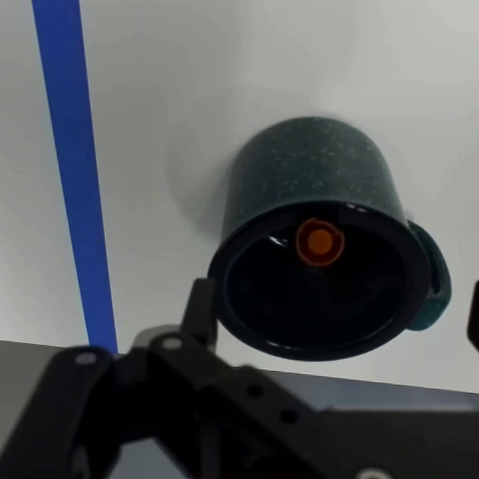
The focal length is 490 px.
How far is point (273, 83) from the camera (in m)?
0.25
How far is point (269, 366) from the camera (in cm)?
40.7
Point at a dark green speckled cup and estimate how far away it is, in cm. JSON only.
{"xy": [311, 313], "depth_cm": 26.5}
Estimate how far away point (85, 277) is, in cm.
35.0
